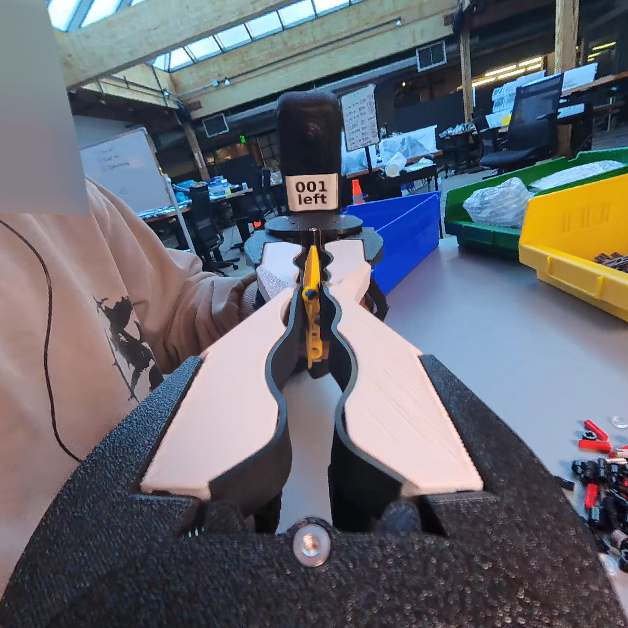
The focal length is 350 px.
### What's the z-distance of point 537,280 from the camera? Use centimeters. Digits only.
44.7

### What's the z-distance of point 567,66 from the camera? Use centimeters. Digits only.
436.0

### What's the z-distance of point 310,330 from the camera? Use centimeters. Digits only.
14.2

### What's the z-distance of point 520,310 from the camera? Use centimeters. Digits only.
39.2

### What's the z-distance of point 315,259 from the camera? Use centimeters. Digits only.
15.1

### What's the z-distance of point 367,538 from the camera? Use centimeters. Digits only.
5.2

